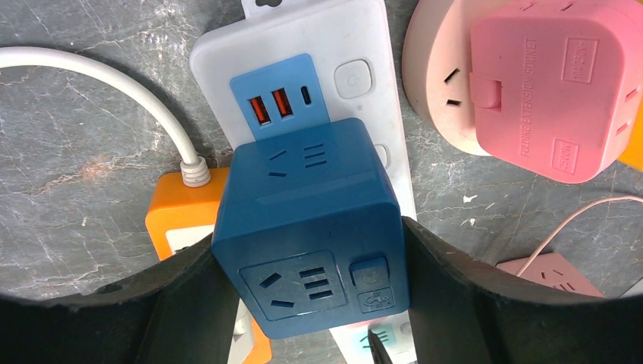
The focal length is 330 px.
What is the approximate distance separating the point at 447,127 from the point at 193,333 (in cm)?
13.8

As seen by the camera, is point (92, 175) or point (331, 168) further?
point (92, 175)

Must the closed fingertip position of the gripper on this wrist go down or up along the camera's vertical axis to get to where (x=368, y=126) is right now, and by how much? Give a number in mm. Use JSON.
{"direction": "up", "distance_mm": 44}

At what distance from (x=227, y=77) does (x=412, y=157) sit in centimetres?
12.2

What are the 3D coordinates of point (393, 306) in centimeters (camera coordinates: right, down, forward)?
(2.6, 4.8, 12.6)

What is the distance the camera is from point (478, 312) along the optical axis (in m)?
0.072

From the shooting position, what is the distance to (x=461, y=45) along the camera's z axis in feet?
0.453

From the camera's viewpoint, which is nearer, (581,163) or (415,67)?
(581,163)

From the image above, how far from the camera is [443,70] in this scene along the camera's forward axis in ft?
0.471

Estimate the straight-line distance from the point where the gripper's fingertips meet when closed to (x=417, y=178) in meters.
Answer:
0.092

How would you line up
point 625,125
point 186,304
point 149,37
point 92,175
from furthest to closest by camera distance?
point 92,175 → point 149,37 → point 625,125 → point 186,304

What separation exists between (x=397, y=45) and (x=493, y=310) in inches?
5.30

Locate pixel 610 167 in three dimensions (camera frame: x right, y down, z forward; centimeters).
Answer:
(21.5, -1.2, 24.5)

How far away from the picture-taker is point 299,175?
0.117m

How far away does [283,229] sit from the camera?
10.0 centimetres

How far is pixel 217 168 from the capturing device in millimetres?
180

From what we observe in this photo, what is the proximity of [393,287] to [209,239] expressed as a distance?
0.068 metres

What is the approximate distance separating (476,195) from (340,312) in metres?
0.156

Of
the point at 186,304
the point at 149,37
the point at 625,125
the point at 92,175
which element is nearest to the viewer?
the point at 186,304

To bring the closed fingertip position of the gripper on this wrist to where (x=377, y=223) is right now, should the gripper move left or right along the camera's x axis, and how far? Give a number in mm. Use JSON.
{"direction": "right", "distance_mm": 18}

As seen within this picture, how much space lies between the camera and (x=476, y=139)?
0.553 feet

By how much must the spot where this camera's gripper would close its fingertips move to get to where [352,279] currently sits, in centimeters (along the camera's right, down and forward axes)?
(1.1, 1.5, -3.4)

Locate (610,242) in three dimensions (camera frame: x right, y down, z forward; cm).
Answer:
(26.6, 5.5, 30.5)

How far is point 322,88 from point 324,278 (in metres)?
0.075

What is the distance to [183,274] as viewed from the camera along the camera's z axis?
8.4cm

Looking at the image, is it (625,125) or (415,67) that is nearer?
(625,125)

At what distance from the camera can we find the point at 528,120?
0.418 feet
